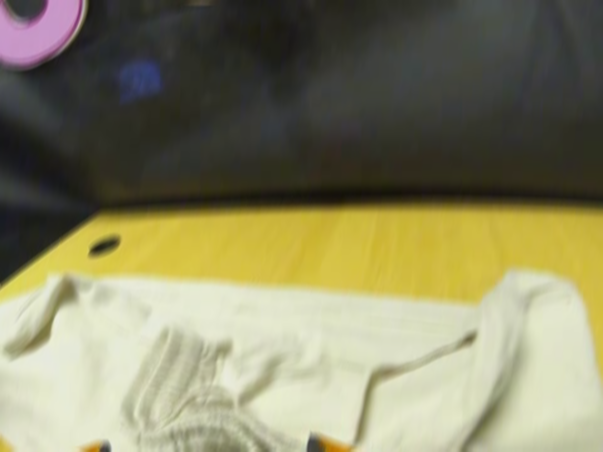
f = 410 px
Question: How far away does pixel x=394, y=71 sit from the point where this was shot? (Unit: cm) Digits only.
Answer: 41.5

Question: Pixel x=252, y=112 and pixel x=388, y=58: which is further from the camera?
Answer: pixel x=252, y=112

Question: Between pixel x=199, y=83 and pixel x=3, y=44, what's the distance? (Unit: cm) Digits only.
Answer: 30.7

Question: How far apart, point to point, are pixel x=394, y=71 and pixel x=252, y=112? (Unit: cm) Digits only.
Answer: 18.0

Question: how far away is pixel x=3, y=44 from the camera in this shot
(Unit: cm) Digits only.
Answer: 40.6

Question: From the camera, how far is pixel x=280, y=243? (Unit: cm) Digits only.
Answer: 52.3

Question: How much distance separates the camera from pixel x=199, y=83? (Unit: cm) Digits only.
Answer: 45.6

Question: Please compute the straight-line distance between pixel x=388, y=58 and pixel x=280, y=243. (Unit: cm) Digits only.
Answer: 29.4

